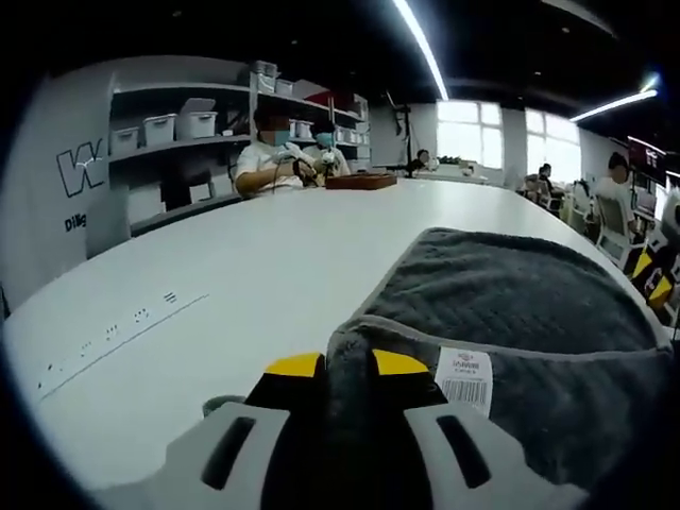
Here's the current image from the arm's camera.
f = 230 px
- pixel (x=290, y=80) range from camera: 291.8 centimeters
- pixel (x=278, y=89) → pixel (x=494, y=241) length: 286.3 centimeters
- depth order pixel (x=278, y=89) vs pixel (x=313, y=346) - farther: Pixel (x=278, y=89)
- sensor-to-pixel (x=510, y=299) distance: 15.4 centimeters
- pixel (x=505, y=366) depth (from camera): 9.2 centimeters
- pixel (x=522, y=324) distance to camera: 12.3 centimeters
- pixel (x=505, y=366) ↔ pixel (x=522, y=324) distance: 5.3 centimeters
